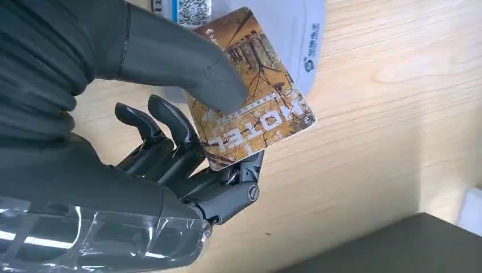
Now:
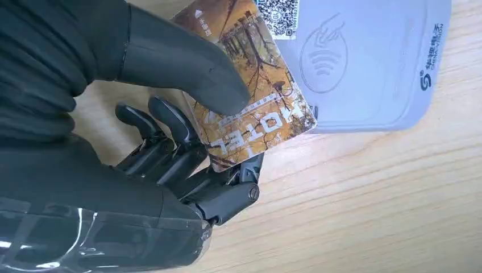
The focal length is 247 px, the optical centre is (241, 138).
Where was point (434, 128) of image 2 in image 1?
[320, 98]
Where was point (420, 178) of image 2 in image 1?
[314, 136]
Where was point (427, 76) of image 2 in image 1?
[309, 61]
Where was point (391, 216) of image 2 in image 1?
[296, 165]
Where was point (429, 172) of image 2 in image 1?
[319, 131]
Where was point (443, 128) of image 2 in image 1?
[326, 98]
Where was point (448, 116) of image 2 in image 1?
[328, 89]
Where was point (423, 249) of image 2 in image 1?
[320, 188]
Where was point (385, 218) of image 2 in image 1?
[291, 167]
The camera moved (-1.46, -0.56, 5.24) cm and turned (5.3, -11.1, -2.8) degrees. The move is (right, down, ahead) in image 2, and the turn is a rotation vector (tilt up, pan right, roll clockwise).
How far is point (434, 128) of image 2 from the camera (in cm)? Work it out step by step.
Same point in image 1: (320, 98)
Lens distortion: small
With the camera's turn undone = (320, 98) rotated by (-5.3, 11.1, 2.8) degrees = (377, 124)
Parallax in x = 377 - 434 = -57 px
Pixels from centre = 377 - 241 = 136 px
Depth = (focal length · move right - pixels from centre · move ahead) / parallax = (247 · (-1.46) - 136 · 5.24) / (-57) = (-360.62 - 712.64) / (-57) = -1073.26 / (-57) = 18.8 cm
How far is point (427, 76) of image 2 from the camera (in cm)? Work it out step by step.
Same point in image 1: (309, 61)
Lens distortion: small
With the camera's turn undone = (309, 61) rotated by (-5.3, 11.1, 2.8) degrees = (365, 85)
Parallax in x = 365 - 427 = -62 px
Pixels from centre = 365 - 241 = 124 px
Depth = (focal length · move right - pixels from centre · move ahead) / parallax = (247 · (-1.46) - 124 · 5.24) / (-62) = (-360.62 - 649.76) / (-62) = -1010.38 / (-62) = 16.3 cm
